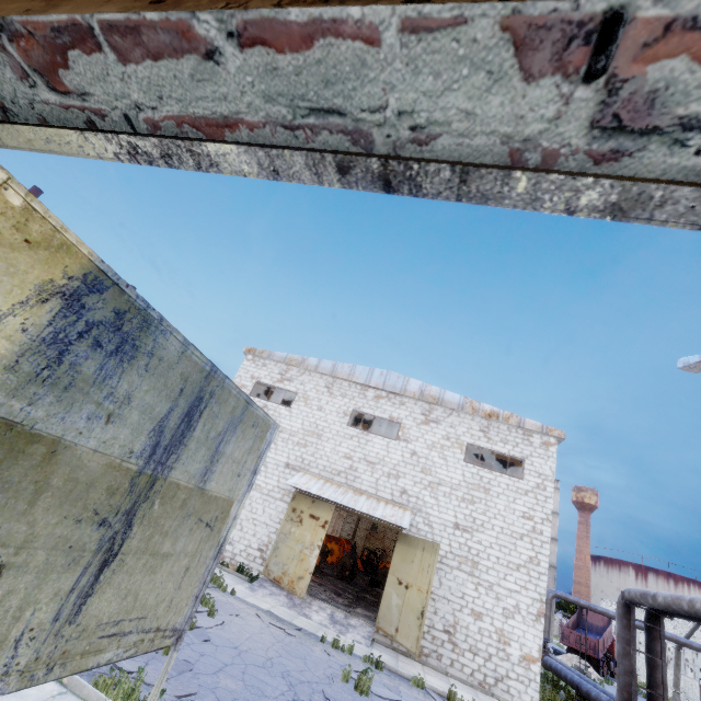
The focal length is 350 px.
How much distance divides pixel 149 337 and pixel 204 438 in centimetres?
89

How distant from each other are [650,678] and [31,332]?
2179 cm

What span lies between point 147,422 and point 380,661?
44.7 ft

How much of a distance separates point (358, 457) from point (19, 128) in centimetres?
1889

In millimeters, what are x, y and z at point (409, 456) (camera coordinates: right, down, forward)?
(3090, 5574, 18484)

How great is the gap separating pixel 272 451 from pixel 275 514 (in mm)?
3208

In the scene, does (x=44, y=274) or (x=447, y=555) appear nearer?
(x=44, y=274)

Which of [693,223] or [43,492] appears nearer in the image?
[693,223]

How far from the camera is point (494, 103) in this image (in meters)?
0.61

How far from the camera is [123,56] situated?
762 millimetres

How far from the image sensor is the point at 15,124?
1.03 metres

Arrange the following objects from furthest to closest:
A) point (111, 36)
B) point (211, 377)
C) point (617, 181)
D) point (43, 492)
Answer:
point (211, 377)
point (43, 492)
point (111, 36)
point (617, 181)

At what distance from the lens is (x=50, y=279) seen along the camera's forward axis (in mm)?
1428

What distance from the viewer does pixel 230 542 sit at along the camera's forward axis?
57.1 feet

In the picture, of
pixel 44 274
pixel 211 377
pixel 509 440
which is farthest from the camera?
pixel 509 440

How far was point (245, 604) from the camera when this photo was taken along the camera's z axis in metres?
12.7

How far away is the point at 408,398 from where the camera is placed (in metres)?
20.1

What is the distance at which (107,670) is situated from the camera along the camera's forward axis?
6.00 metres

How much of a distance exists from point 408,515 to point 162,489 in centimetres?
1633

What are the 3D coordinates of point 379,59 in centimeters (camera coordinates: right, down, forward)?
(5, -50, 61)

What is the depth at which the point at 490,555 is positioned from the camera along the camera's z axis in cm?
1588

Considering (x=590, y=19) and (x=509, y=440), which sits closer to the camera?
(x=590, y=19)

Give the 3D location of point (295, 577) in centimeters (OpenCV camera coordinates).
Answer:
(-244, 1004, 1548)
